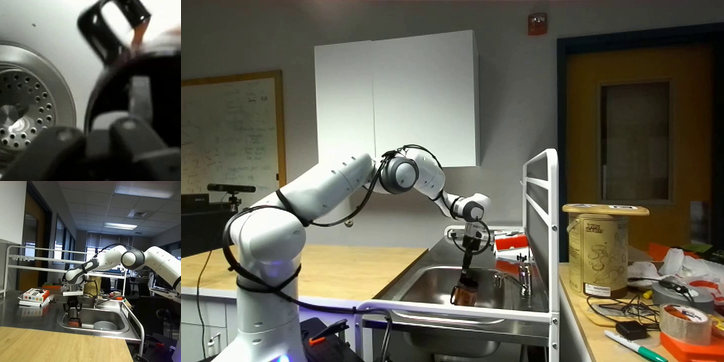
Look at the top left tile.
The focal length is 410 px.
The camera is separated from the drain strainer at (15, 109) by 0.32 metres.
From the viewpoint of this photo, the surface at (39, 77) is 0.31 metres away.
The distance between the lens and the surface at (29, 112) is 0.32 metres.
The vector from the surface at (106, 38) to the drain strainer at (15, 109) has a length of 0.09 metres.
